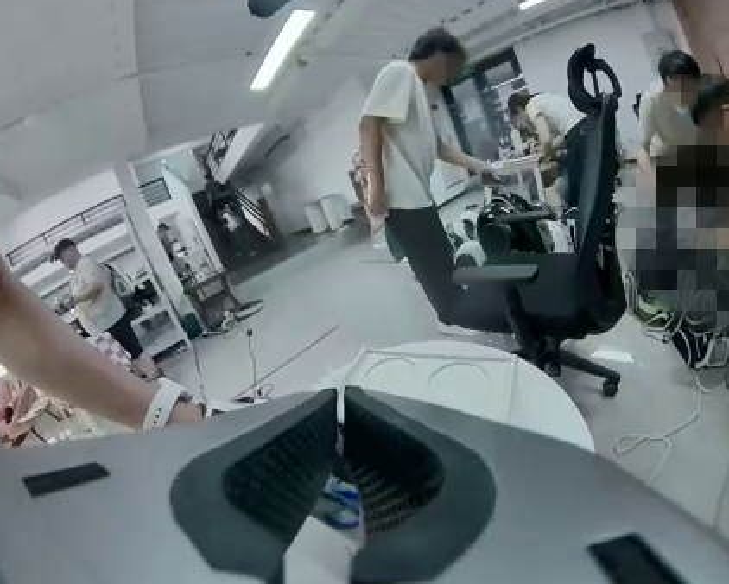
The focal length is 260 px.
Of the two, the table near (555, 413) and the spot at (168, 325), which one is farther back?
The farther one is the spot at (168, 325).
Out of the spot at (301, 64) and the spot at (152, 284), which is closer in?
The spot at (301, 64) is in front.
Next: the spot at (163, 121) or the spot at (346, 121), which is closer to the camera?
The spot at (163, 121) sits closer.
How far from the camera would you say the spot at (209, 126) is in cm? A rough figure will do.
It's 278 centimeters away.
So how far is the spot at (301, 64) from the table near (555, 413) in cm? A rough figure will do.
Roughly 325 centimeters.
